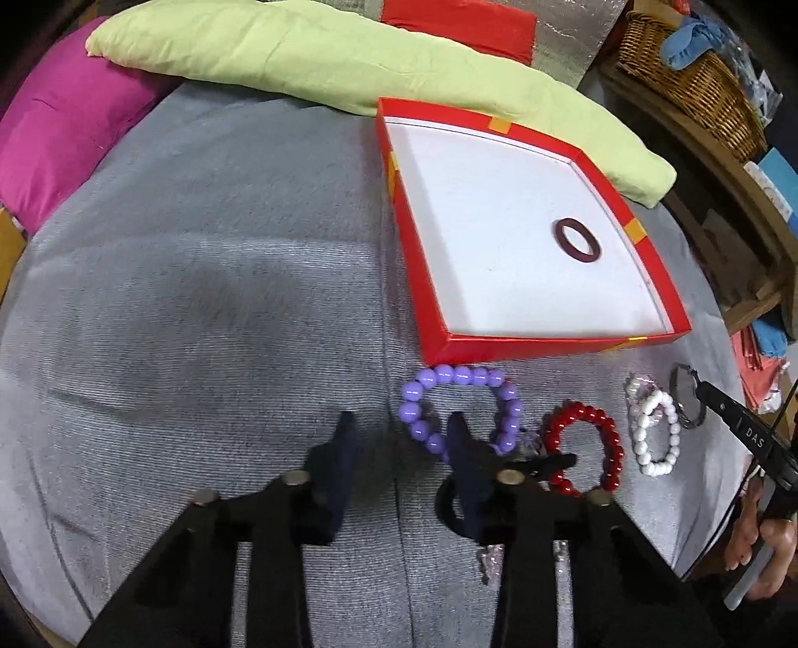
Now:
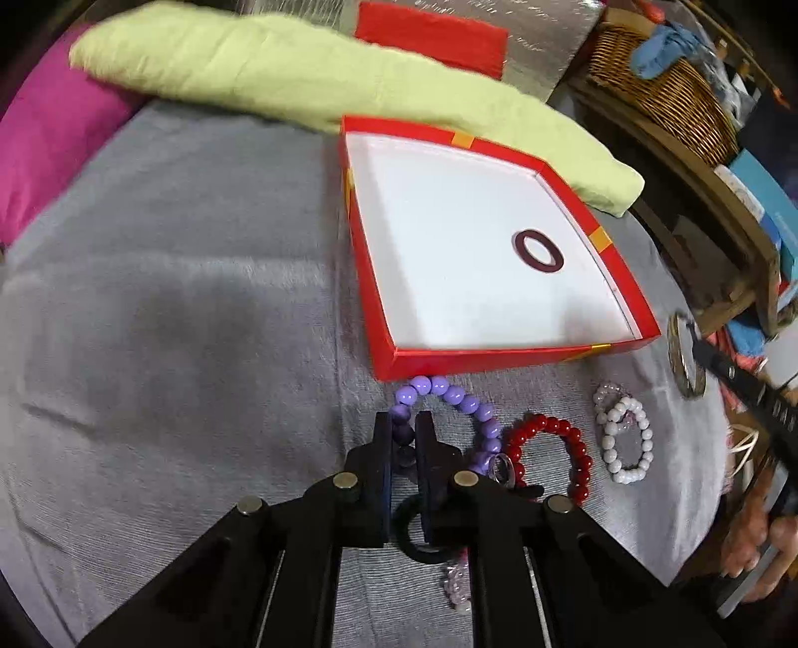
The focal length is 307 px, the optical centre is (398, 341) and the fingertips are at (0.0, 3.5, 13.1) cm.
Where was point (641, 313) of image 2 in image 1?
[673, 307]
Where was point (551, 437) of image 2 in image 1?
[587, 426]
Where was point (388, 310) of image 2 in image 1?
[435, 294]
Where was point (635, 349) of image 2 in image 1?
[666, 343]
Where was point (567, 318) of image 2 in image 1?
[605, 309]
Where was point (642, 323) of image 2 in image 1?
[673, 317]
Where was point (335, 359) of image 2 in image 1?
[382, 342]
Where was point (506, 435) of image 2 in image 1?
[546, 421]
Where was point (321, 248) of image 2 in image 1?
[366, 231]
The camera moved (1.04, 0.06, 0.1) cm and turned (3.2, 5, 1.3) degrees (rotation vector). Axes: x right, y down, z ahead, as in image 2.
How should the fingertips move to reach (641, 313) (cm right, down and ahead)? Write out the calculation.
Same point in image 1: (673, 307)
Lens distortion: too large to triangulate
Depth ≈ 21.2 cm
Right of the camera ≈ 22.0 cm
Down from the camera ≈ -2.5 cm
From the fingertips = (right, down, depth) − fingertips = (22.0, -2.5, 21.2) − (0.0, 3.5, 13.1) = (22.0, -6.0, 8.1) cm
Between the fingers? no
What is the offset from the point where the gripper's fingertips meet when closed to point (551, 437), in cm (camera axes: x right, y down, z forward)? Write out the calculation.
Same point in image 1: (587, 426)
Lens distortion: too large to triangulate
Depth ≈ 15.2 cm
Right of the camera ≈ 8.6 cm
Down from the camera ≈ 5.4 cm
From the fingertips = (right, down, depth) − fingertips = (8.6, 5.4, 15.2) − (0.0, 3.5, 13.1) = (8.6, 1.9, 2.1) cm
Between the fingers? no
